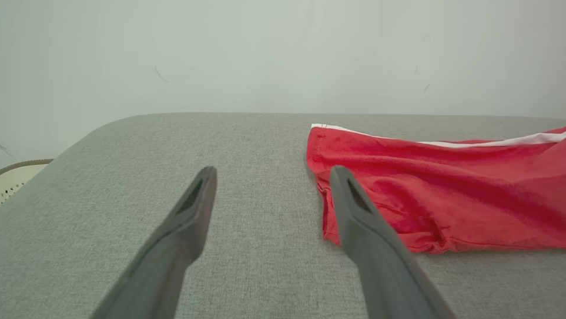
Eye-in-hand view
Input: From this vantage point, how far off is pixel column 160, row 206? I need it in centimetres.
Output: 25.2cm
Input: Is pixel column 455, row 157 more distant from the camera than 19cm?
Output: yes
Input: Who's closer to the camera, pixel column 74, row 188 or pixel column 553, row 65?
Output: pixel column 74, row 188
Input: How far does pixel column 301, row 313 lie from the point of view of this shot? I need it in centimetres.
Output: 18.0cm
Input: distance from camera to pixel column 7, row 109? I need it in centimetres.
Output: 60.1cm
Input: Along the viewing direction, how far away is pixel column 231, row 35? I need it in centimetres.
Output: 53.9cm
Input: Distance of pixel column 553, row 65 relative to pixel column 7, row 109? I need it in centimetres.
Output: 118.6cm
